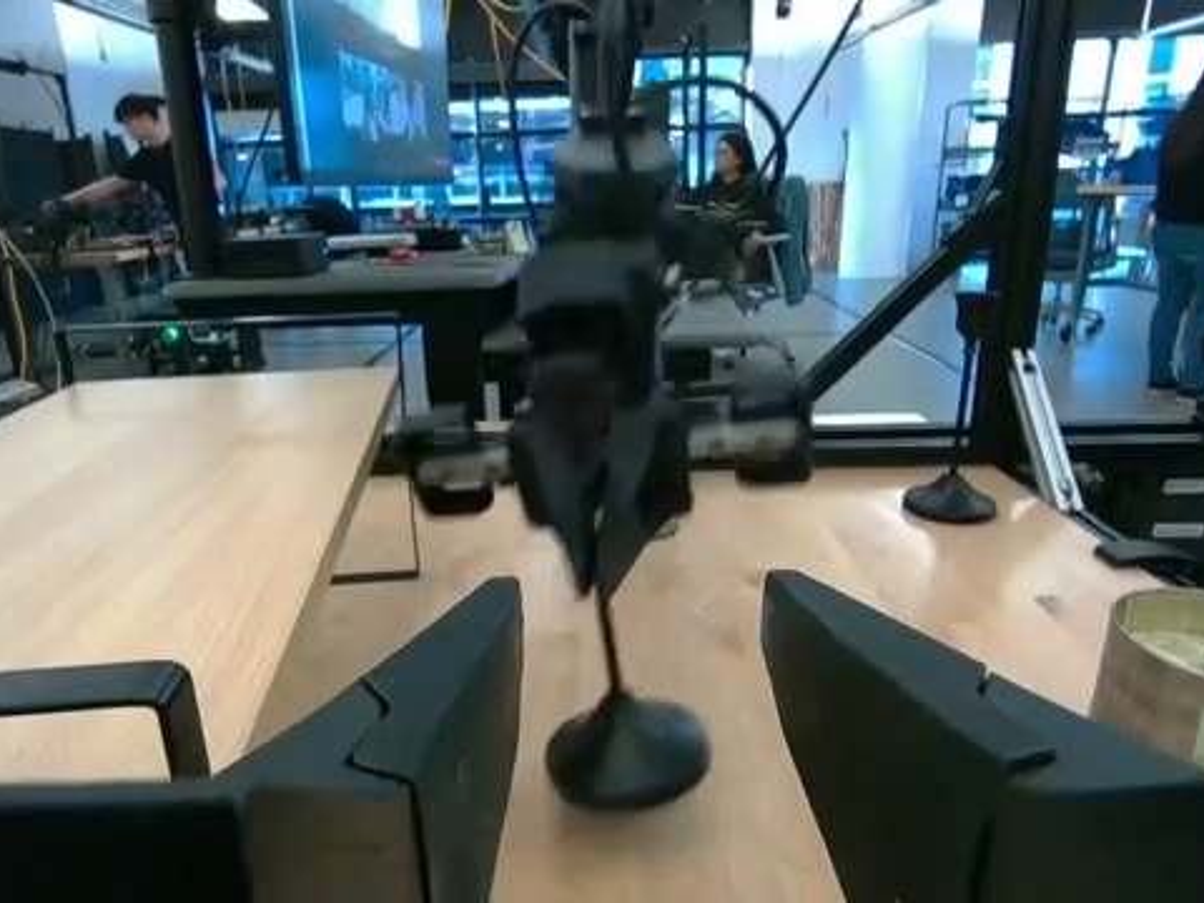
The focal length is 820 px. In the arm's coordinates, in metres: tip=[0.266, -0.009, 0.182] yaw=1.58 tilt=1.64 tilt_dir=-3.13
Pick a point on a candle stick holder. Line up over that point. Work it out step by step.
Candle stick holder: pixel (625, 728)
Where the gripper would land: (636, 877)
Error right in the picture ≈ 0.013 m
Error up in the picture ≈ 0.206 m
Picture right, in the arm's axes = (cos(yaw), sin(yaw)) = (cos(1.58), sin(1.58)) = (-0.009, 1.000)
Picture up, in the arm's axes = (-sin(yaw), cos(yaw)) = (-1.000, -0.009)
Move = error right × picture right + error up × picture up = 0.013 × (-0.009, 1.000) + 0.206 × (-1.000, -0.009) = (-0.206, 0.011) m
New position = tip + move = (0.266, -0.009) + (-0.206, 0.011) = (0.060, 0.002) m
Distance to move = √((-0.206)² + 0.011²) = 0.206 m
Lined up already (within 0.02 m)? 0.206 ≥ 0.02, so no
